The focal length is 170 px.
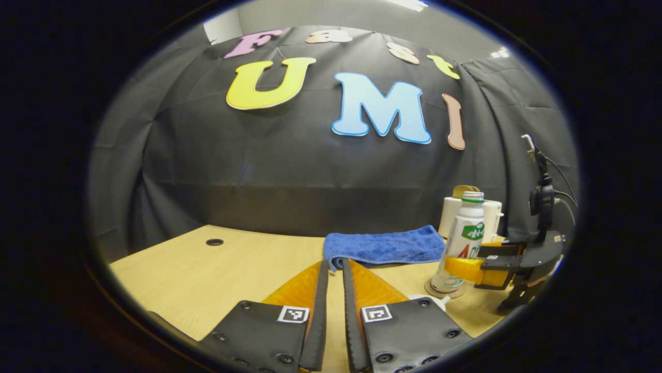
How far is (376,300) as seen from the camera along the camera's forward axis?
7.4 centimetres

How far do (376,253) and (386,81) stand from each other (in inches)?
28.68

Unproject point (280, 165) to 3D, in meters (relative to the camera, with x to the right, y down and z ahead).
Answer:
(-0.187, -0.099, 0.543)

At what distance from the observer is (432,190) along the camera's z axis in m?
0.594

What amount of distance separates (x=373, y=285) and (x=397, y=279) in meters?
0.269

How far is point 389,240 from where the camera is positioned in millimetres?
487

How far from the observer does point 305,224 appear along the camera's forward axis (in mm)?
577

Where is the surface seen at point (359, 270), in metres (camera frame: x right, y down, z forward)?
(0.020, 0.073, 0.121)

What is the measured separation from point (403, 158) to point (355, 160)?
0.603 ft

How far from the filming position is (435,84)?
1.783 feet

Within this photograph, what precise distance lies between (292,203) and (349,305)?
516mm

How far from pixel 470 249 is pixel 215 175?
2.495 feet

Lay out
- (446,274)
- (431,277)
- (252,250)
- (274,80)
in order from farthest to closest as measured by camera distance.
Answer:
1. (274,80)
2. (252,250)
3. (431,277)
4. (446,274)

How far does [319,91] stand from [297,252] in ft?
2.080

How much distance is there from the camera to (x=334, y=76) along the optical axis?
529mm

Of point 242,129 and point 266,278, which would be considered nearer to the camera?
point 266,278

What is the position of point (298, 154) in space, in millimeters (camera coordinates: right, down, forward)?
(-125, -138, 545)

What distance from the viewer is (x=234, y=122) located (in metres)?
0.498

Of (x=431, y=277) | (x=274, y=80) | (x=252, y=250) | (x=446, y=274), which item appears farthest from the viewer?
(x=274, y=80)

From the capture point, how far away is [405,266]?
35.3 centimetres

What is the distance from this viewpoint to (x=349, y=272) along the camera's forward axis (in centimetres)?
11.8

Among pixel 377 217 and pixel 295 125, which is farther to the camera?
pixel 377 217

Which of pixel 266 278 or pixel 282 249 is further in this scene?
pixel 282 249
